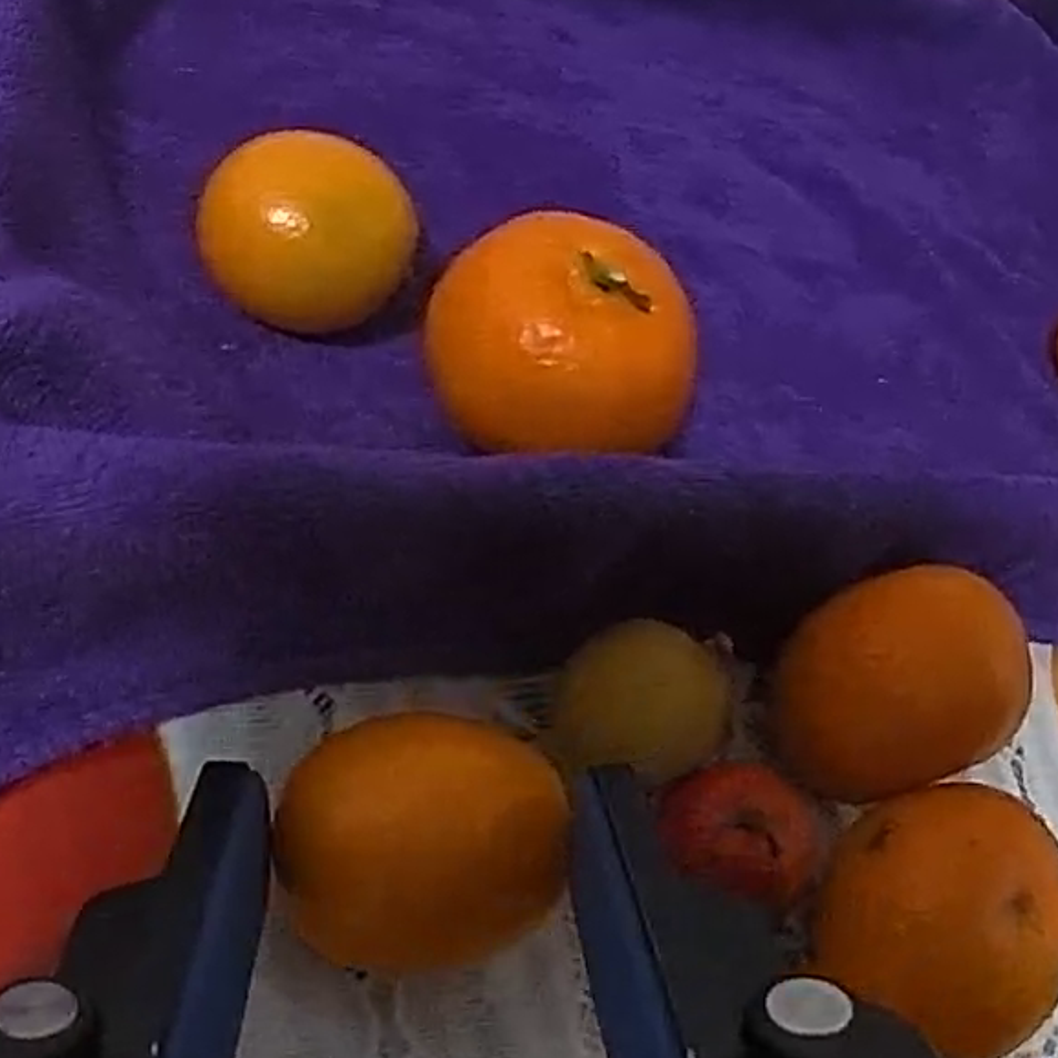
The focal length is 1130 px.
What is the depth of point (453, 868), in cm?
11.8
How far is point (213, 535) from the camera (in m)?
0.12
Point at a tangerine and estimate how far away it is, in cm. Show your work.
Position in the image: (561, 335)
Edge pixels: (425, 331), (694, 331)
Apparent span = 694 - 425 = 269 px
True span ≈ 4.0 cm
Depth = focal length × true span / apparent span = 1130 × 4.0 / 269 = 16.8 cm
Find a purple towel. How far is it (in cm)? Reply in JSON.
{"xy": [92, 507], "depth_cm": 11.8}
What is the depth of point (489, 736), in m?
0.13
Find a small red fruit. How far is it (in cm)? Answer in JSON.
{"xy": [744, 830], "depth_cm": 13.9}
